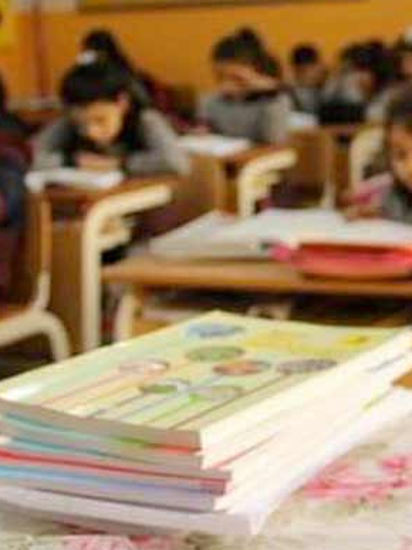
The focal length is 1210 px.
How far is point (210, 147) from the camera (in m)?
4.641
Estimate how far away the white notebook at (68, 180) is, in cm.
371.7
